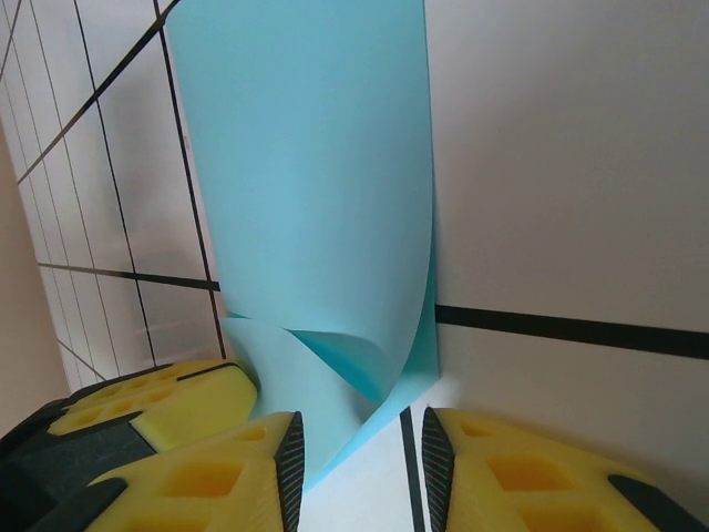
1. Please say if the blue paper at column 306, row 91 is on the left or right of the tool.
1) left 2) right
1)
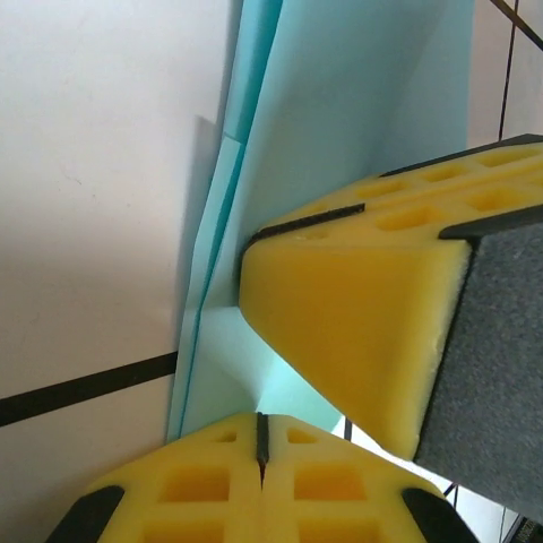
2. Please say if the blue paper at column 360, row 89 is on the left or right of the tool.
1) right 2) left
1)
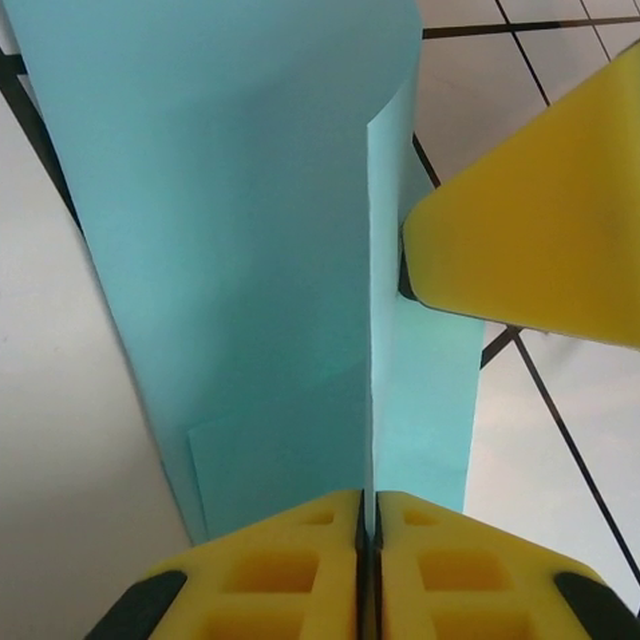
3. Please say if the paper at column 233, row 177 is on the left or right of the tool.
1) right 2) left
2)
